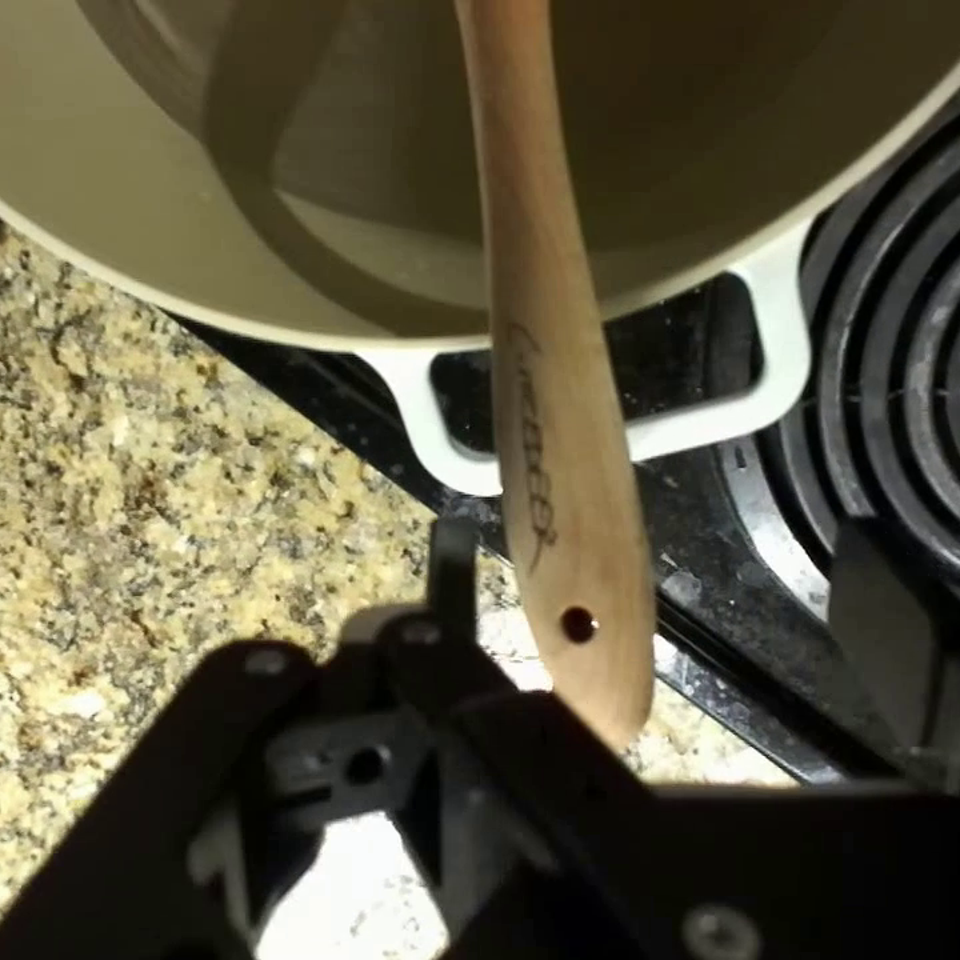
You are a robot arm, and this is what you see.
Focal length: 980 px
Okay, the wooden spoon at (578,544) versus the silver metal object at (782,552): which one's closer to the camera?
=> The wooden spoon
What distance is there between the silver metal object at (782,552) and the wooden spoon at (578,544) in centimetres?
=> 18.0 cm
